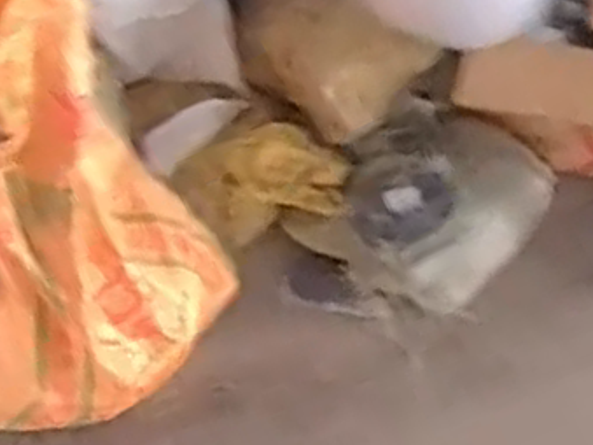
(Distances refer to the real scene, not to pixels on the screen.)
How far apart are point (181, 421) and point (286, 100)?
59.6 centimetres

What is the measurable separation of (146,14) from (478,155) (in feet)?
1.879

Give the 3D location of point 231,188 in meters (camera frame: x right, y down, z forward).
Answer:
(-0.108, -0.056, 1.949)

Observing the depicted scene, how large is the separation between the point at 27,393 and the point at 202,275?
12.46 inches

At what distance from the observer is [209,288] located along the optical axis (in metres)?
1.765

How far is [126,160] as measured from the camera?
1.839m

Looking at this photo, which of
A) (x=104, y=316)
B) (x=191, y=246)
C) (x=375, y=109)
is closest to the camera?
(x=104, y=316)

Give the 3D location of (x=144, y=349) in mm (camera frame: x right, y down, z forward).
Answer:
(-220, 184, 1682)

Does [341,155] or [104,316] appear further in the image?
[341,155]

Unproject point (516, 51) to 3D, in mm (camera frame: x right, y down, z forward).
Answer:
(346, -267, 1857)

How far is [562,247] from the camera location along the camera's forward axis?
200.8 centimetres

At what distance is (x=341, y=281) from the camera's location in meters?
1.884

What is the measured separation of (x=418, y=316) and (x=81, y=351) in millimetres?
542

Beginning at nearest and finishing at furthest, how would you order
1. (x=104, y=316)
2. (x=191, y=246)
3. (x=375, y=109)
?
(x=104, y=316), (x=191, y=246), (x=375, y=109)

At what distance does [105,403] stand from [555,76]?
0.860 m

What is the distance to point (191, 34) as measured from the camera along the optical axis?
1.912 metres

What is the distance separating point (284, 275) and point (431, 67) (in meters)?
0.423

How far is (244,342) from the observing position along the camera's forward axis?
6.195 ft

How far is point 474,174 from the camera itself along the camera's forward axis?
1.852 m

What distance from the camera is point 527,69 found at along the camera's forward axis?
1.855 m

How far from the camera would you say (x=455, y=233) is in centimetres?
184.5

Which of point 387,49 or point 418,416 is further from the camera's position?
point 387,49

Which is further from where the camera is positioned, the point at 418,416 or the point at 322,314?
the point at 322,314
